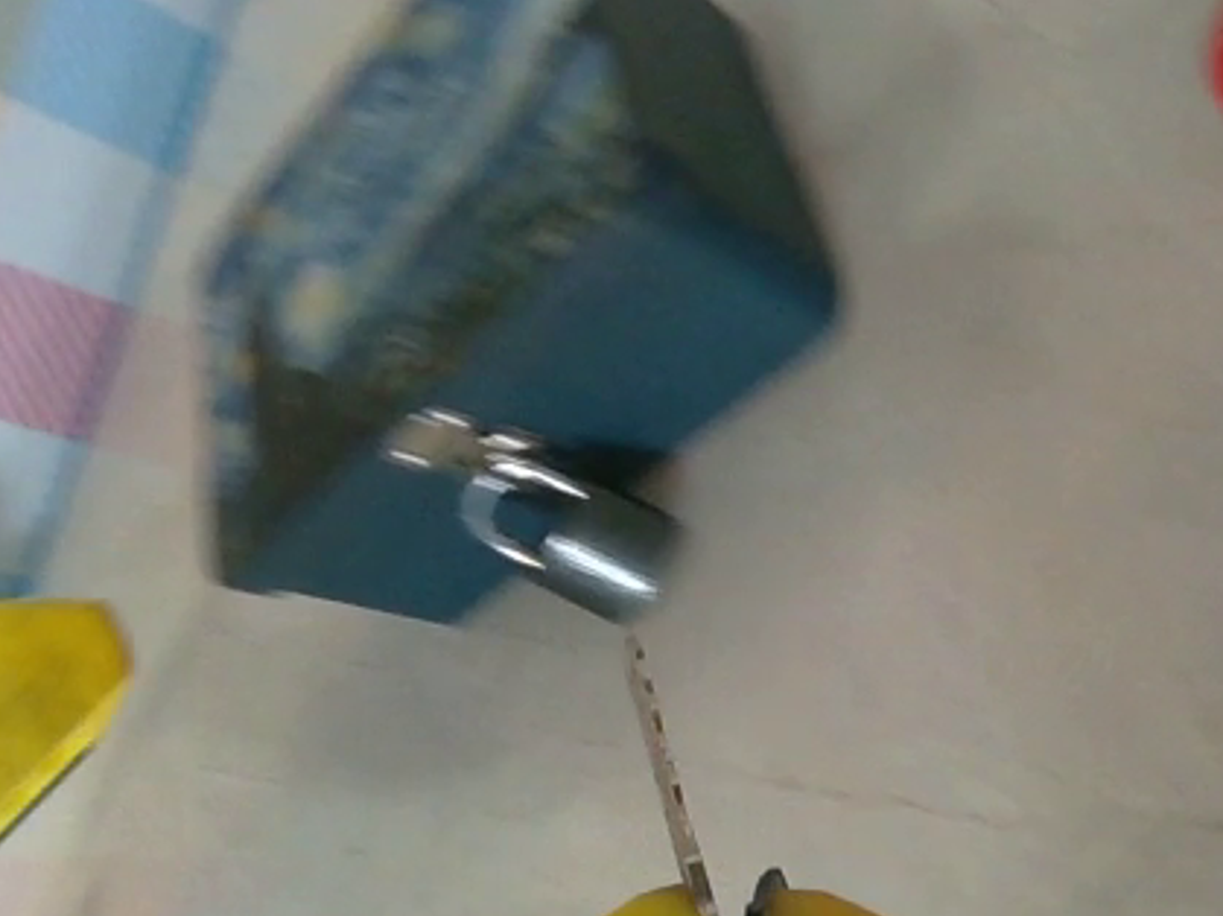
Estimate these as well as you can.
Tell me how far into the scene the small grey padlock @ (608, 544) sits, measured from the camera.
28.4 cm
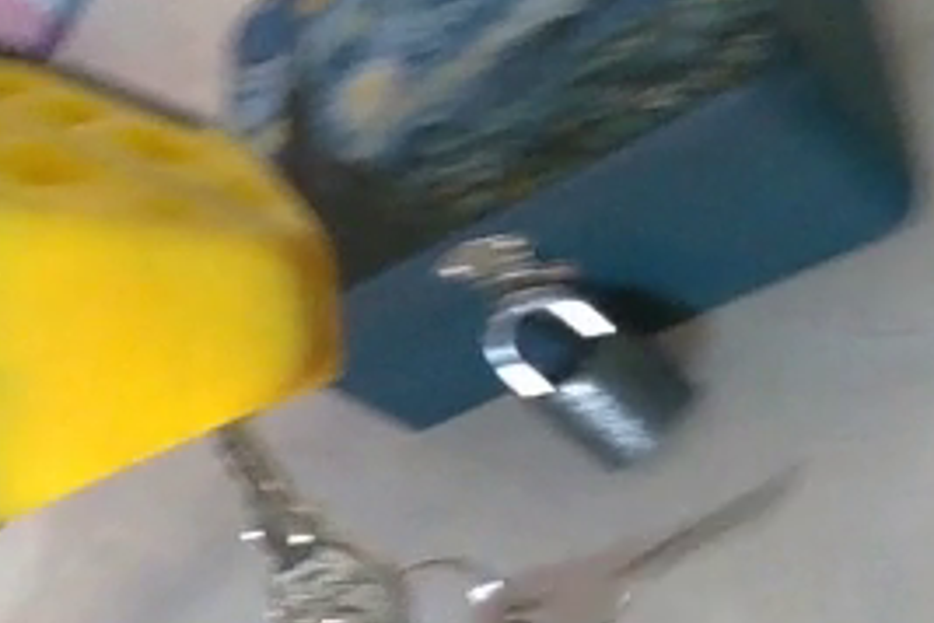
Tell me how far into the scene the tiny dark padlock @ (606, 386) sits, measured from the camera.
33.7 cm
